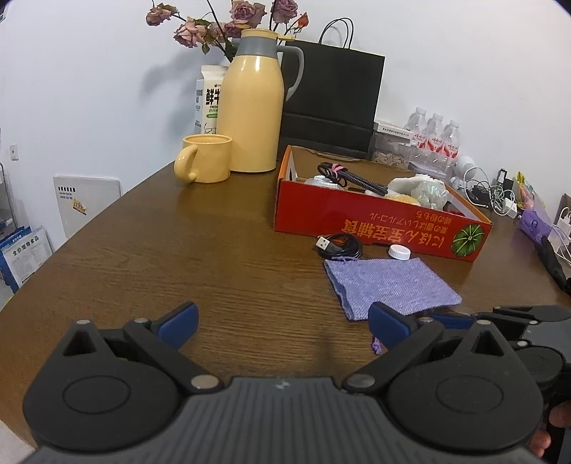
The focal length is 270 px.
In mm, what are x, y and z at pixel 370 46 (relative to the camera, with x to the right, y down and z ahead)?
(248, -553, 591)

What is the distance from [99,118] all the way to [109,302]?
88.6 cm

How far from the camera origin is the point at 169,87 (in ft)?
2.24

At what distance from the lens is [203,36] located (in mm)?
453

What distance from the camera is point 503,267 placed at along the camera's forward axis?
1.161 feet

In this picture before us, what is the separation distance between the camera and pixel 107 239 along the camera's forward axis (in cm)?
28.1

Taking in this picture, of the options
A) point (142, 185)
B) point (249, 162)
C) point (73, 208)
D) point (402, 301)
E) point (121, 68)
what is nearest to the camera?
point (402, 301)

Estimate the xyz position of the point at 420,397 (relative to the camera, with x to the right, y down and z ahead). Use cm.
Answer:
(3.2, 3.7, 4.8)

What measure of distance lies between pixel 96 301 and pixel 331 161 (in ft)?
1.52

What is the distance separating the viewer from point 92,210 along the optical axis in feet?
2.97

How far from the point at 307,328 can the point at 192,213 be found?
239 mm

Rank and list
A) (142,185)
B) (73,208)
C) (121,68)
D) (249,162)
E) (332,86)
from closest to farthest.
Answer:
1. (142,185)
2. (249,162)
3. (332,86)
4. (121,68)
5. (73,208)

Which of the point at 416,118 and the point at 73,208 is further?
the point at 73,208

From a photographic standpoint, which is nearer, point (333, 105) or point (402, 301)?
point (402, 301)

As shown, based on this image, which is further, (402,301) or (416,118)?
(416,118)

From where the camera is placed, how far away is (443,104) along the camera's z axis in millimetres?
647

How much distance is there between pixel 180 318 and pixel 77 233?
285 millimetres

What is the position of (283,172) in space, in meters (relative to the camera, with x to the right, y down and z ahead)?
(0.000, -0.085, 0.337)

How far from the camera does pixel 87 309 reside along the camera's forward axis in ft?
0.61

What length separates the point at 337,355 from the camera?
19.3 centimetres

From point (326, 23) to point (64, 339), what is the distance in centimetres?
84.2

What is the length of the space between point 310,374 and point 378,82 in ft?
2.11

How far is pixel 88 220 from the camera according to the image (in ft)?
3.05
